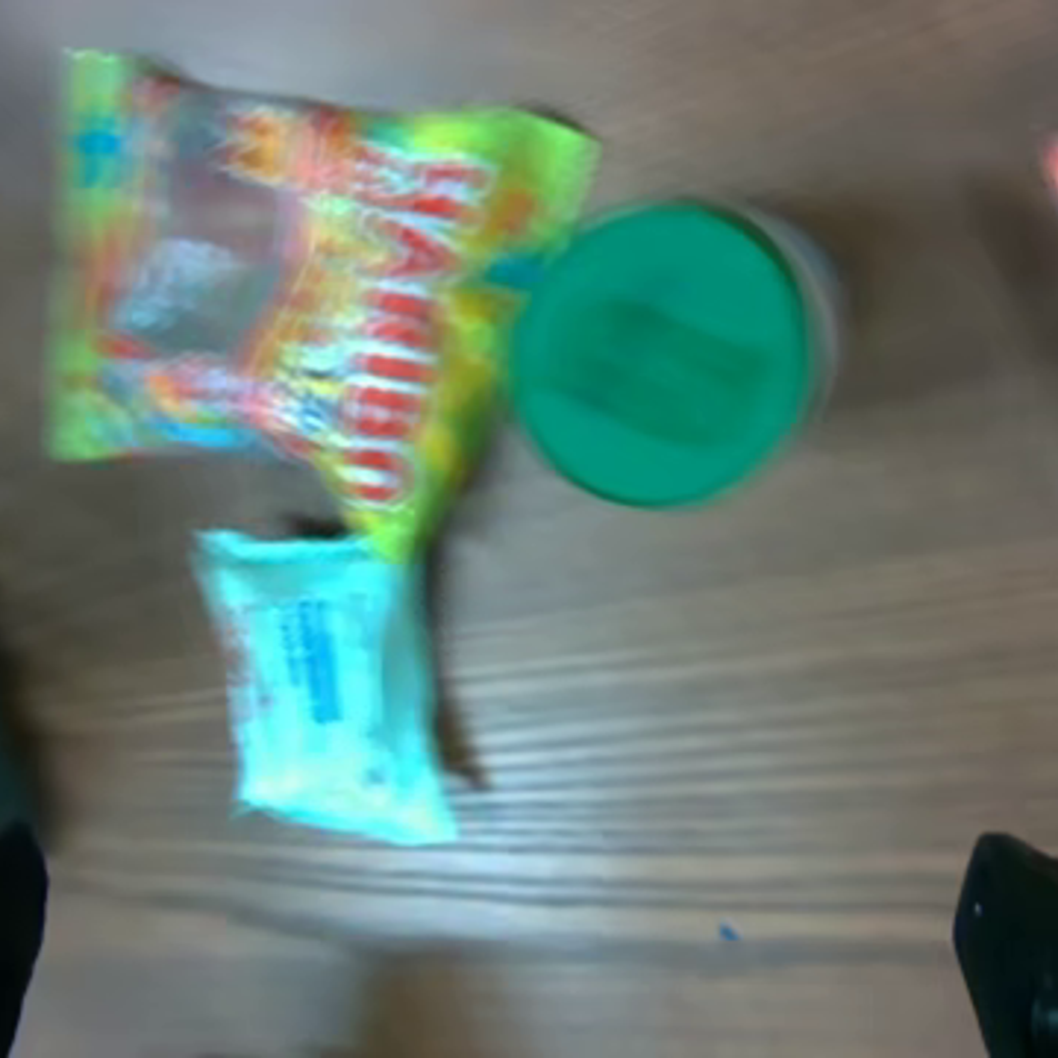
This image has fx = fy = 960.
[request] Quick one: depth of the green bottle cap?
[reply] 20.1 cm
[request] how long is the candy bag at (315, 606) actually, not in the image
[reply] 10.9 cm
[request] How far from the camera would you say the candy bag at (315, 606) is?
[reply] 31.8 cm
